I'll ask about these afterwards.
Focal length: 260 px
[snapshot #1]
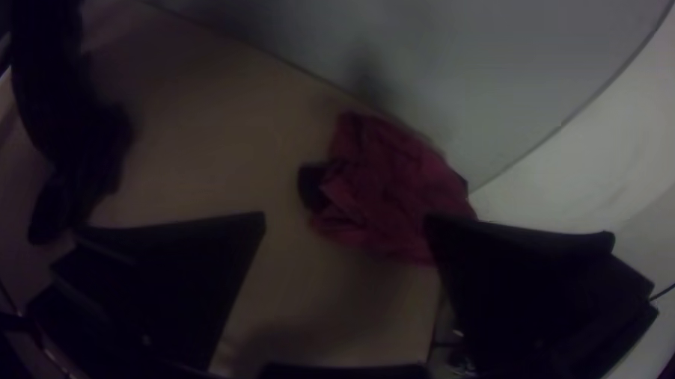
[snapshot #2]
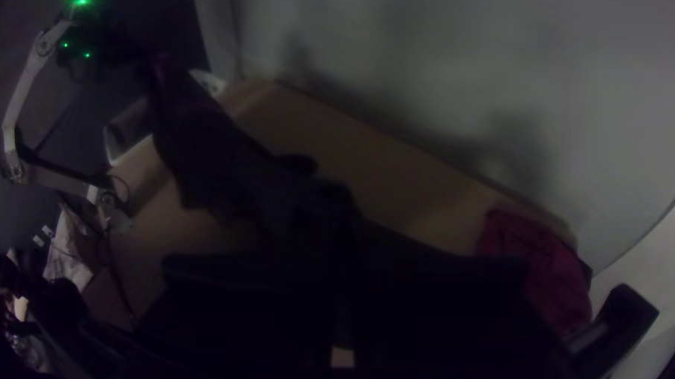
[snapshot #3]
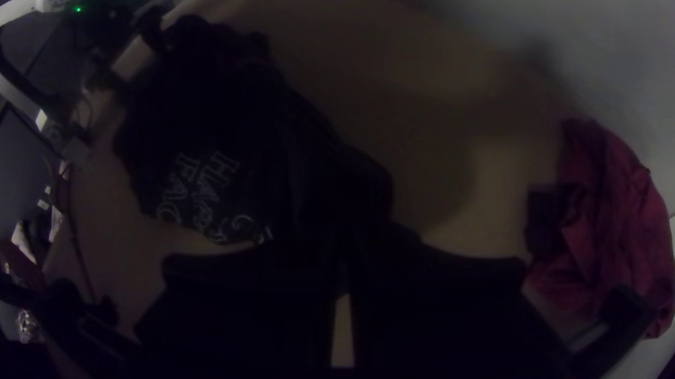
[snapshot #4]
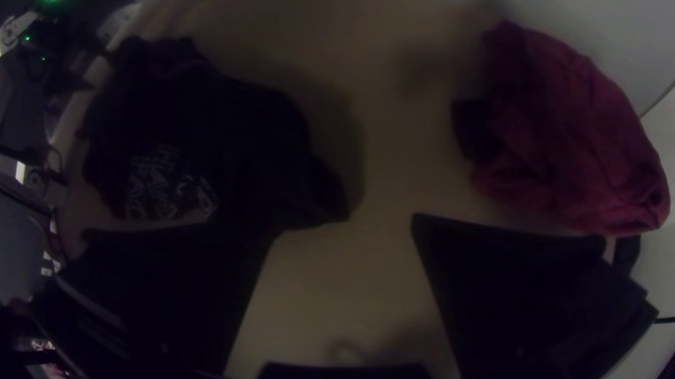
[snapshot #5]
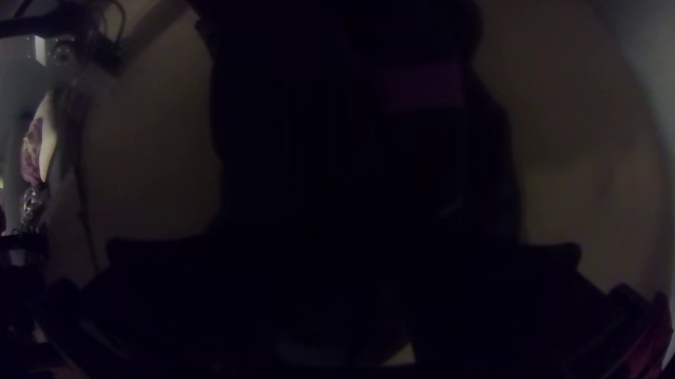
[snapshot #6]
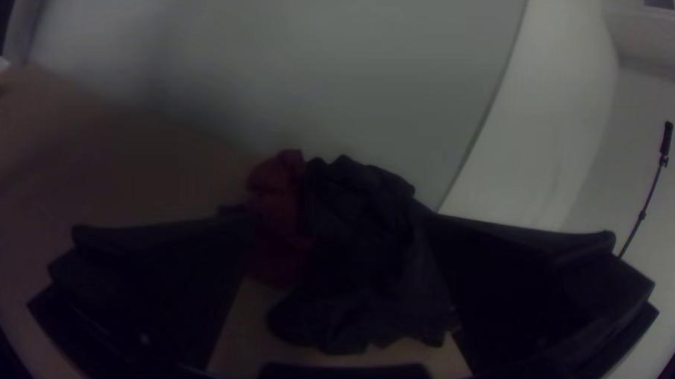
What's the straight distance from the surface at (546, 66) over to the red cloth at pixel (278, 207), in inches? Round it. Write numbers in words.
forty-one inches
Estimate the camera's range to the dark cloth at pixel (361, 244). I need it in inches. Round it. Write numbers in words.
eleven inches
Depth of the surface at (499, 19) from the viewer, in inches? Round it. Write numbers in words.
twenty-two inches
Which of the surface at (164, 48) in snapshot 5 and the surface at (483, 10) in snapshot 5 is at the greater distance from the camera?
the surface at (164, 48) in snapshot 5
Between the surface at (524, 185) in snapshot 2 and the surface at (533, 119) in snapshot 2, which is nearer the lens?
the surface at (533, 119) in snapshot 2
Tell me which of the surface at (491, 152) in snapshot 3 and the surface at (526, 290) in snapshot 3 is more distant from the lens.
the surface at (491, 152) in snapshot 3
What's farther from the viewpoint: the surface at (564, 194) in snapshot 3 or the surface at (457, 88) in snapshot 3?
the surface at (457, 88) in snapshot 3
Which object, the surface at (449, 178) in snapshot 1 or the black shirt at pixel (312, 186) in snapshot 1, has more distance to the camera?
the surface at (449, 178) in snapshot 1
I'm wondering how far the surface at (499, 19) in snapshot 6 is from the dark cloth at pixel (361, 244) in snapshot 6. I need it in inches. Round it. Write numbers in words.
thirty-two inches
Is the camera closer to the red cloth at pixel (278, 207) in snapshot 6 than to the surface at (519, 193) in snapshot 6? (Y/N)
Y
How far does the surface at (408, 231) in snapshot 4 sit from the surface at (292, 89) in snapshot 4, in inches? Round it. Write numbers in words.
nine inches
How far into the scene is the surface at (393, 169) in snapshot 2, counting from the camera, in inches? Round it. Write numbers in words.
twenty-three inches
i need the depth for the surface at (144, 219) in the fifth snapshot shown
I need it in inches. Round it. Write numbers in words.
eight inches
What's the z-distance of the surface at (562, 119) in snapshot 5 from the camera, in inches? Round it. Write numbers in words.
six inches
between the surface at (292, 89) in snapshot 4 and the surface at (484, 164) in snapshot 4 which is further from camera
the surface at (292, 89) in snapshot 4
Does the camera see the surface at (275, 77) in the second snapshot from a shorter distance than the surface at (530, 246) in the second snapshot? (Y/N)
N
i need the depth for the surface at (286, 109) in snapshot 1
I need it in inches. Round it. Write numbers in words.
nineteen inches
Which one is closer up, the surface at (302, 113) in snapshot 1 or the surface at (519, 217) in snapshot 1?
the surface at (302, 113) in snapshot 1
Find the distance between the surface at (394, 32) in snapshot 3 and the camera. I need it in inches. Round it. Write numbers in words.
fourteen inches
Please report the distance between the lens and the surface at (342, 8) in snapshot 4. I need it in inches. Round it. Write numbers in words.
thirteen inches
